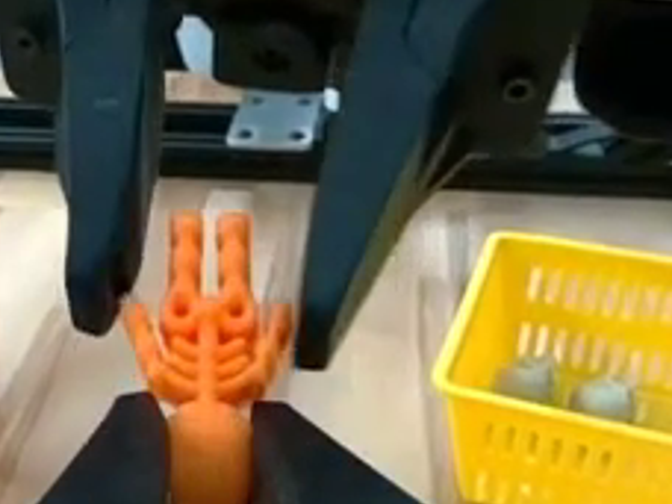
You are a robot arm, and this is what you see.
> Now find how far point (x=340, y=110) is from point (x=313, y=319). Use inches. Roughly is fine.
I get 1 inch.
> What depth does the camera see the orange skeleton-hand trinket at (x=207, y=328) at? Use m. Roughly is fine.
About 0.11 meters.
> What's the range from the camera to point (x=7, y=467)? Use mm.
Roughly 349 millimeters.
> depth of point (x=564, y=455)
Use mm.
Roughly 321 millimeters from the viewpoint.
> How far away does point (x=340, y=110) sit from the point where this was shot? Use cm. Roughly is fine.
Maybe 12 centimeters.
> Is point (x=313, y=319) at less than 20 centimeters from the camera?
yes
